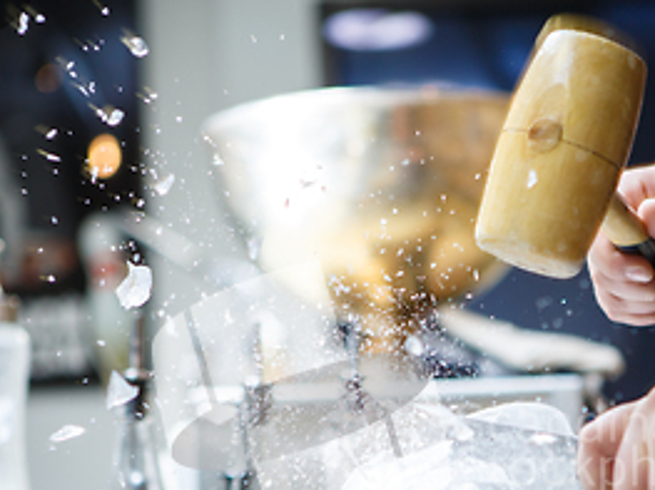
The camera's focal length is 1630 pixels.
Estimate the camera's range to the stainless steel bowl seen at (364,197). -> The depth is 1.294 metres.
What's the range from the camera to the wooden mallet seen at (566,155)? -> Roughly 0.884 metres from the viewpoint.
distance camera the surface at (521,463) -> Close to 0.921 metres.
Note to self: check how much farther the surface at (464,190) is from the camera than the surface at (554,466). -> That's about 0.377 metres.
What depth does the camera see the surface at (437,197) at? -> Approximately 1.313 metres.
